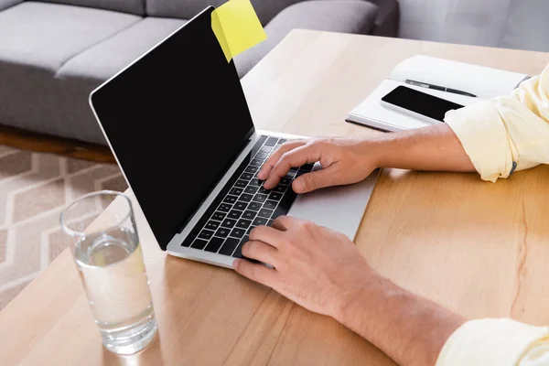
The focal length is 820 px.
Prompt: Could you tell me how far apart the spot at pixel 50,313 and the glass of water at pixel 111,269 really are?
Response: Just about 0.116 meters.

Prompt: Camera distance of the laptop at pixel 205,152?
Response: Approximately 0.974 meters.

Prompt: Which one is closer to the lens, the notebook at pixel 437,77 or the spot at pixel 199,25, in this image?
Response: Going with the spot at pixel 199,25.

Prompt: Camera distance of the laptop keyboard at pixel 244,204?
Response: Depth: 0.958 meters.

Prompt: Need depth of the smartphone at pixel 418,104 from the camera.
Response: 1.118 meters or so.

